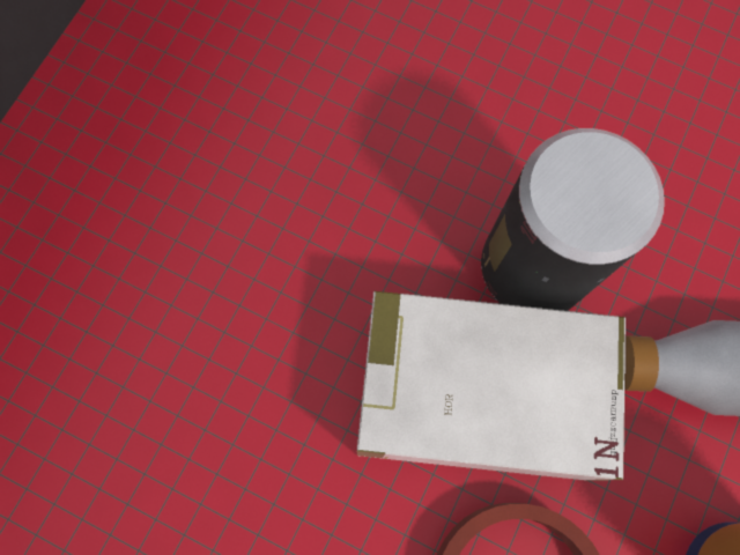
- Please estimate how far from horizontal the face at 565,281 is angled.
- 90°.
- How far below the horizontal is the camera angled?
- 75°.
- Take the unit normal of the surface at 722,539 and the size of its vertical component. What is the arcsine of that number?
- 0°.
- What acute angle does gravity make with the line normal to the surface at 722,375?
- 29°.
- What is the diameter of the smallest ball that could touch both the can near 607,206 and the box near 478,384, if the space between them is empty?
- 0.7 centimeters.
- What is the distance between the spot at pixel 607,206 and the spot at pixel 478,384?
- 10.9 centimeters.
